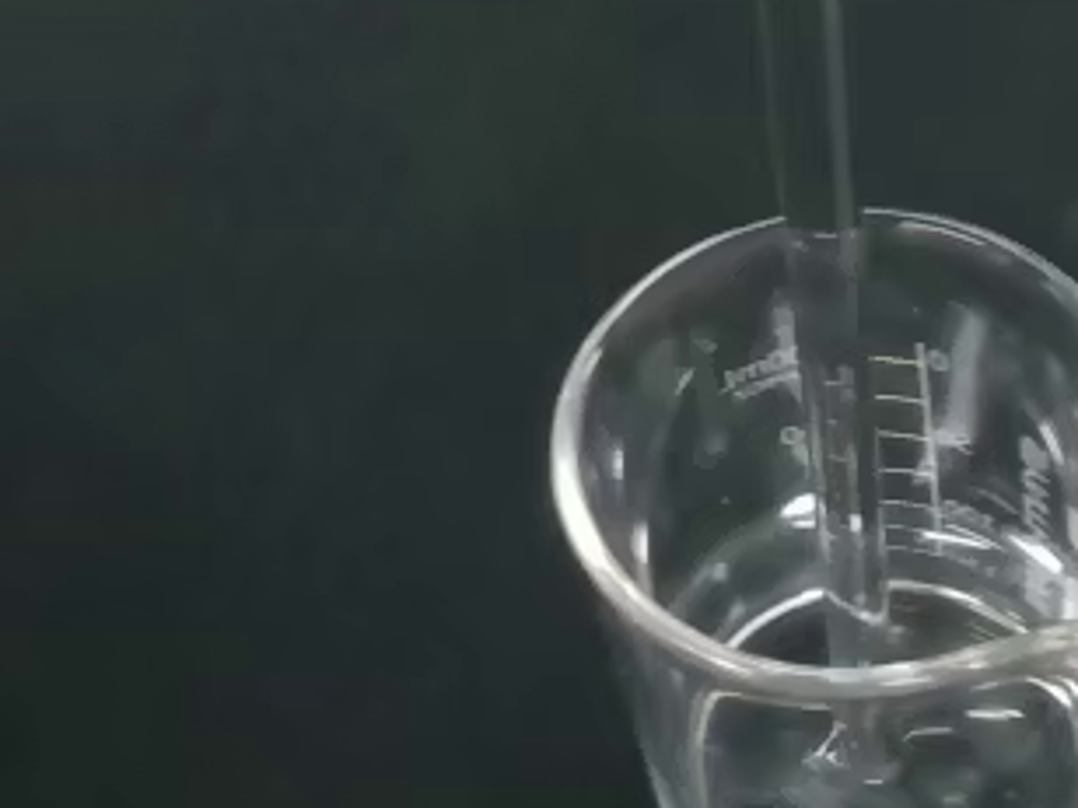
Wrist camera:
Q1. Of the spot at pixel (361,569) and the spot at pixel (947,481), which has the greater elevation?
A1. The spot at pixel (947,481).

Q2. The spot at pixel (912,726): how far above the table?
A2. 8.5 centimetres.

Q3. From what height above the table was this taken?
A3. 30.5 centimetres.

